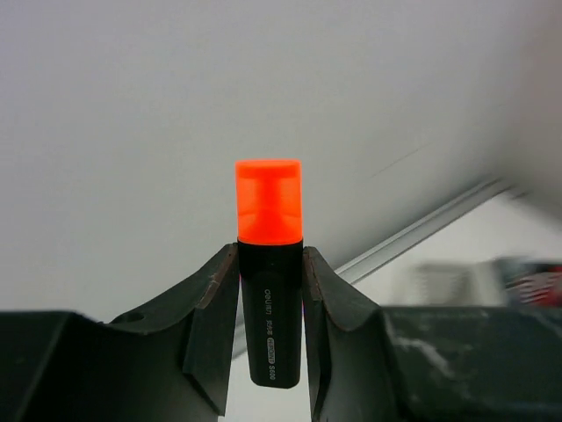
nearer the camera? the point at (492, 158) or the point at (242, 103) The point at (242, 103)
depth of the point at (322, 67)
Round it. About 42 centimetres
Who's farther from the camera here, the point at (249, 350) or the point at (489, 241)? The point at (489, 241)
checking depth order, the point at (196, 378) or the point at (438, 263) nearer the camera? The point at (196, 378)
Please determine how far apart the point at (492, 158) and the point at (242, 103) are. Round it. About 61 centimetres
